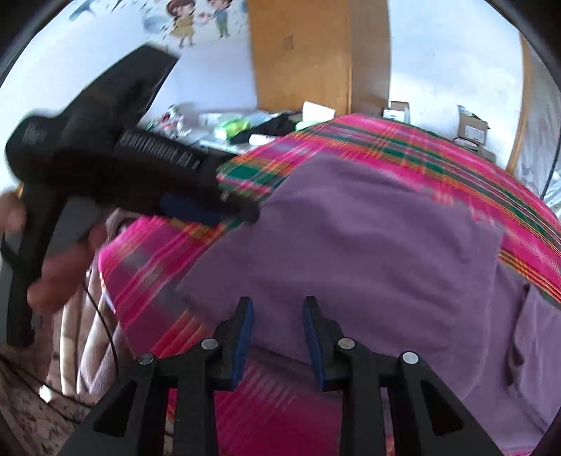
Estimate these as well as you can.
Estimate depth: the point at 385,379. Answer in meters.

Looks like 0.062 meters.

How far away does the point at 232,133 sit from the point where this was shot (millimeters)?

Roughly 761 millimeters.

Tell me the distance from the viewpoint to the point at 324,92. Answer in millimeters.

About 960 millimeters from the camera.

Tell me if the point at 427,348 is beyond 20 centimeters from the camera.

No.

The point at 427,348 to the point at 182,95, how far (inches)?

Straight line: 63.0 inches.

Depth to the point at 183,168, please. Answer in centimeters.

Looks like 7.8 centimeters.

